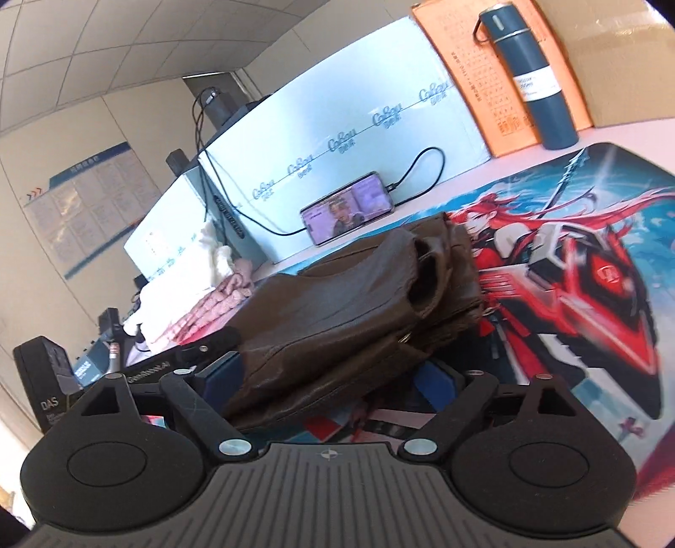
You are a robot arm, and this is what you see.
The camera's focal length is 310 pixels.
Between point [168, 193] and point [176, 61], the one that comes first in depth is point [168, 193].
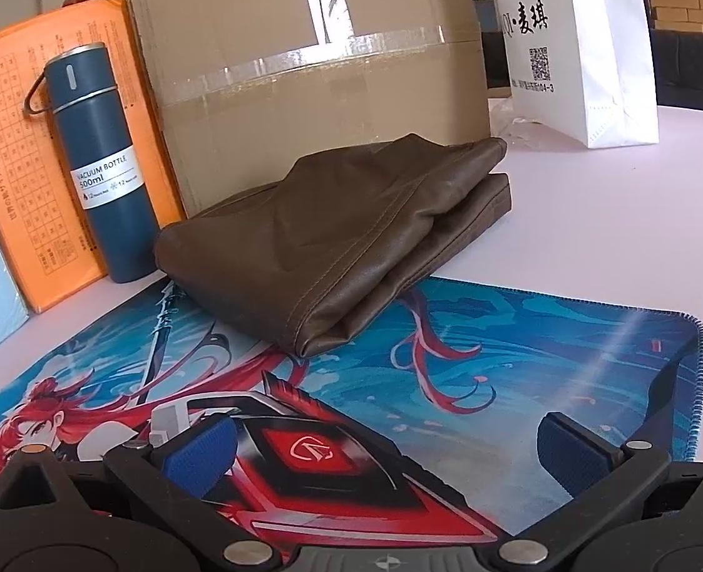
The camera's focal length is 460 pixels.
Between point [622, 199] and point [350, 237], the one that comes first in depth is point [350, 237].
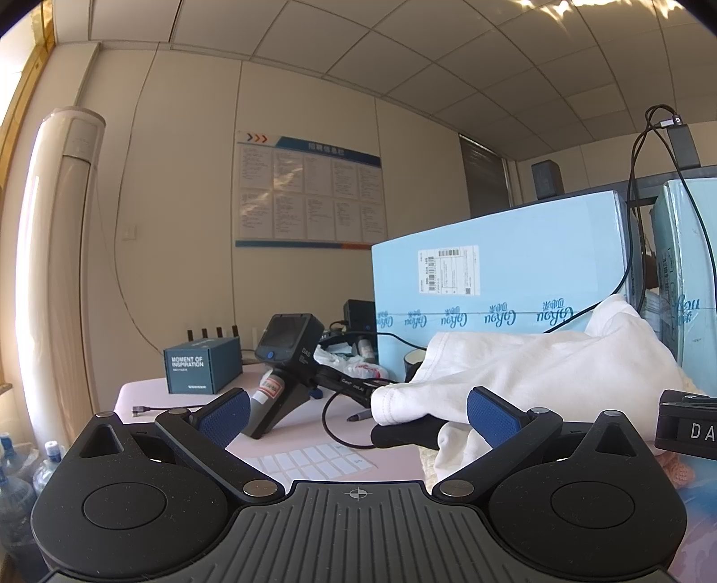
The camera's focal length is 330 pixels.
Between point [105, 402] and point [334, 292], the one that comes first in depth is point [105, 402].
